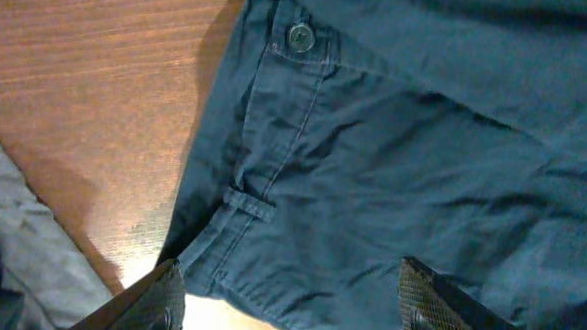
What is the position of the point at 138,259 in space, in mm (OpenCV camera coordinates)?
(-123, 75, 260)

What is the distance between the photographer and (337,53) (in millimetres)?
200

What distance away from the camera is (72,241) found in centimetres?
25.4

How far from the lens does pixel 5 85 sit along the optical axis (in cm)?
22.1

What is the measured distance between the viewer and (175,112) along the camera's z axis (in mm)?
228

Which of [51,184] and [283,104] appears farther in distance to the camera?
[51,184]

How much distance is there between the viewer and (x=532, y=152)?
8.72 inches

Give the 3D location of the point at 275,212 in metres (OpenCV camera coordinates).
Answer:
(-0.013, 0.033, 0.228)

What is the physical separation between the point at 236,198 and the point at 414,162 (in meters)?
0.124

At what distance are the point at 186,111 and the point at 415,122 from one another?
0.514 ft

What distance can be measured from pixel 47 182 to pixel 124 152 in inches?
2.52

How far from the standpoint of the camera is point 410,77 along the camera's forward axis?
0.685 feet

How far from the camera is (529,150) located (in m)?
0.221

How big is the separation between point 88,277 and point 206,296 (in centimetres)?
9.5

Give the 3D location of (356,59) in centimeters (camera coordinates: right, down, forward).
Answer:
(3.9, -6.6, 20.2)

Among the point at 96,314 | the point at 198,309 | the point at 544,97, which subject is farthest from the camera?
the point at 198,309

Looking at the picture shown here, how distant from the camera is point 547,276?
22.8cm

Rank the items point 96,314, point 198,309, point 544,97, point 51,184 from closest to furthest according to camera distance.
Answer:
point 96,314, point 544,97, point 51,184, point 198,309

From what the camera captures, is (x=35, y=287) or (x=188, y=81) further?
(x=35, y=287)

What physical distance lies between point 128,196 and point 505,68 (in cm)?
27.4

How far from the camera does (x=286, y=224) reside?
23.0cm

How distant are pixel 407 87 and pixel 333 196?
0.289 ft

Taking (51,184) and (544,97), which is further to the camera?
(51,184)
